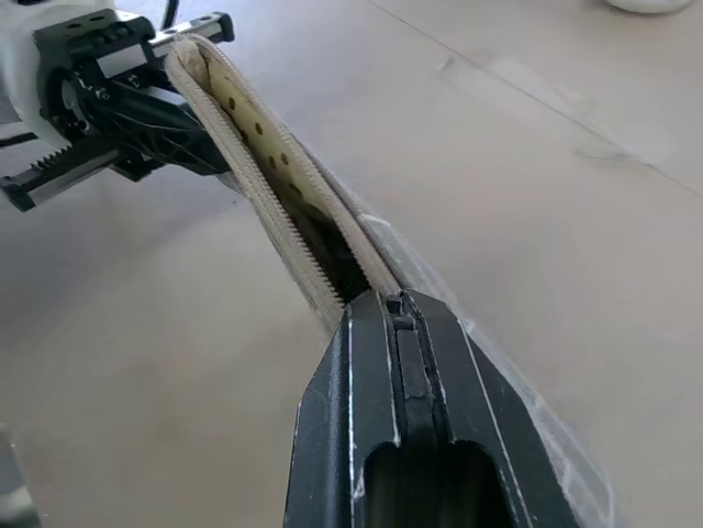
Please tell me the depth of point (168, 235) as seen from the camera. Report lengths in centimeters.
27.6 cm
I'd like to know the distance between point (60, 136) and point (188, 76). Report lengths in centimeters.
9.7 cm
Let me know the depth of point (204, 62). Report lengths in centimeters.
13.0 cm
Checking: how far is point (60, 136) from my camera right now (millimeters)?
184 mm
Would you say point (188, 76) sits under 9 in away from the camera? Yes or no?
yes
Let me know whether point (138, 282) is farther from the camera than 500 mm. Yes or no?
no
